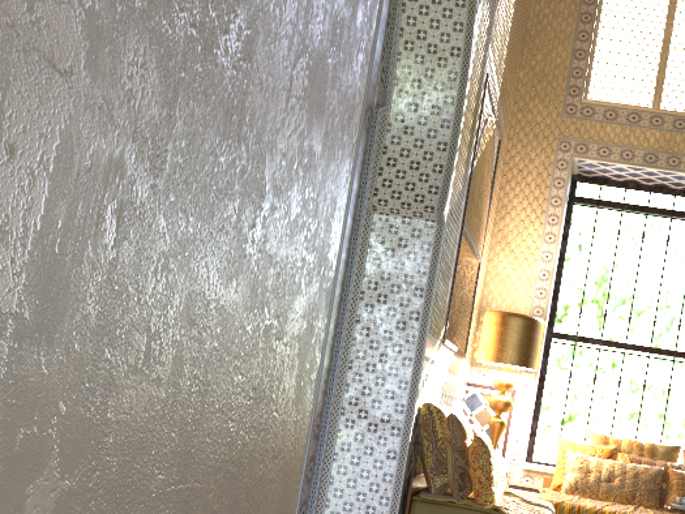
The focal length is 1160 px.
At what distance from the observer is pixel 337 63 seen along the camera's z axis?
216 inches

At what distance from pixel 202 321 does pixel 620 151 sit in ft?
37.3

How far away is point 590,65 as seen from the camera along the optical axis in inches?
594

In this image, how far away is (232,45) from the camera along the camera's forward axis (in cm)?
402

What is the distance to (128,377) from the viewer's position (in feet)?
11.4

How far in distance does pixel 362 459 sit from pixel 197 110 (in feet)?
20.6

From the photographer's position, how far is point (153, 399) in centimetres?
370

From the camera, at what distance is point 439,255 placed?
9.76 m

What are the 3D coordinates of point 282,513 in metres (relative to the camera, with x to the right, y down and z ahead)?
(-0.30, 1.26, 5.62)

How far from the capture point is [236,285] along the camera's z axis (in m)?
4.41

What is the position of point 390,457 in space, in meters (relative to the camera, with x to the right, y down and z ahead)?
(0.40, 1.68, 9.60)

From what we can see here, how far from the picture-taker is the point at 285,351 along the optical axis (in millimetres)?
5246

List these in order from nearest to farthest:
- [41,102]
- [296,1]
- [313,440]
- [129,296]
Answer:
1. [41,102]
2. [129,296]
3. [296,1]
4. [313,440]

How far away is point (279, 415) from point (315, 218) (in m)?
0.93

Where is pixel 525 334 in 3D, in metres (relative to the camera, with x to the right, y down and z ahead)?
(2.13, 0.90, 13.40)

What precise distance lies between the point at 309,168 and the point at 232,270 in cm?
105

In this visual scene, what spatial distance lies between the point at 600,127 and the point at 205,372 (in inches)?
447

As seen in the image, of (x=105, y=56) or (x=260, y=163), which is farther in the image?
(x=260, y=163)

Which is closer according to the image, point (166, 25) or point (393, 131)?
point (166, 25)

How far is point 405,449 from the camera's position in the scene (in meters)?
9.56

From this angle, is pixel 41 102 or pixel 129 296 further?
pixel 129 296

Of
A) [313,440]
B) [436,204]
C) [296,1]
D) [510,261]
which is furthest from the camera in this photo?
[510,261]

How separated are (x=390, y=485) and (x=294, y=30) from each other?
222 inches
